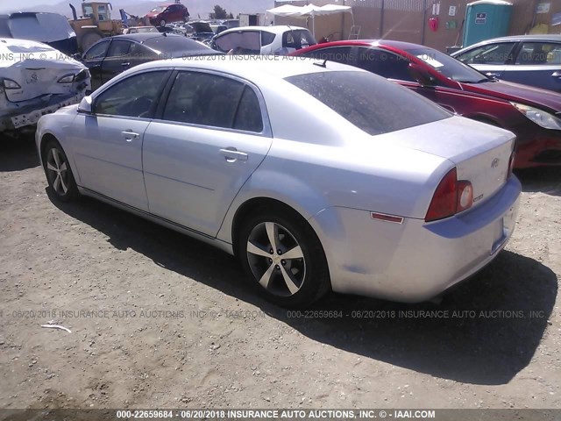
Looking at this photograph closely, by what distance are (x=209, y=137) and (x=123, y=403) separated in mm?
1714

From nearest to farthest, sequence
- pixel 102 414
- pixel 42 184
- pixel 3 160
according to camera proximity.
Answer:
1. pixel 102 414
2. pixel 42 184
3. pixel 3 160

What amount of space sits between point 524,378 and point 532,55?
6601mm

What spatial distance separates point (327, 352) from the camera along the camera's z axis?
8.88 ft

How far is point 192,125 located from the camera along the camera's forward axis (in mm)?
3367

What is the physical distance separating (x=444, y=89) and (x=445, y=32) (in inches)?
611

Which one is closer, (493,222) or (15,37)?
(493,222)

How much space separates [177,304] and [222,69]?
166 cm

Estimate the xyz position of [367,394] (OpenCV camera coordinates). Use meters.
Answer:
(0.44, 0.93, 2.39)

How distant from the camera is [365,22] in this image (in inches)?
866

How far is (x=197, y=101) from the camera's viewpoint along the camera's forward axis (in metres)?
3.42

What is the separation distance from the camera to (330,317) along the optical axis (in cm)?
301

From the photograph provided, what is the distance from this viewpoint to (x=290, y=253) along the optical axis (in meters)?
2.91

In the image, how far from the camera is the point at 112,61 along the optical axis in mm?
8977

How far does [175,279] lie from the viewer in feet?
11.4

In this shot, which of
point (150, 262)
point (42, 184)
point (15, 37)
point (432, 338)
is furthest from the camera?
point (15, 37)

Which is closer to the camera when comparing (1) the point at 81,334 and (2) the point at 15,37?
(1) the point at 81,334

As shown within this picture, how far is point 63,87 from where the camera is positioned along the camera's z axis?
6883mm

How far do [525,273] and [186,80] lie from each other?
2865mm

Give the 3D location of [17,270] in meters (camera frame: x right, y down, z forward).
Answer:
(-2.03, 0.46, 3.65)

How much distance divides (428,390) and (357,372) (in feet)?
1.21

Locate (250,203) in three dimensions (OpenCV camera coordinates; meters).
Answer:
(-0.19, -0.05, 3.00)

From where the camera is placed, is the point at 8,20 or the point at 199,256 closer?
the point at 199,256
